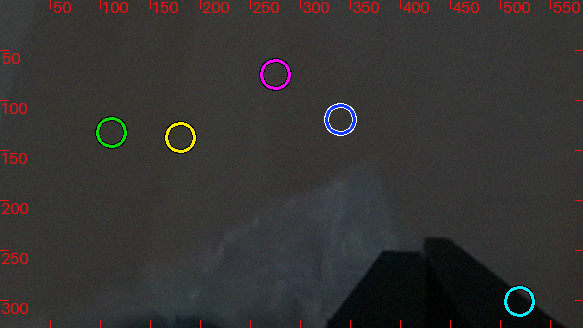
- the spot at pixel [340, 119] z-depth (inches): 5.9
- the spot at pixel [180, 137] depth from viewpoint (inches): 6.3
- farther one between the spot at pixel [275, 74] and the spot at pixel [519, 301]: spot at pixel [275, 74]
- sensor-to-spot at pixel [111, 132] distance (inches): 6.5
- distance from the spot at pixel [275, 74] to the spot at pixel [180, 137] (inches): 1.0
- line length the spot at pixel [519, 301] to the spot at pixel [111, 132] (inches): 4.4
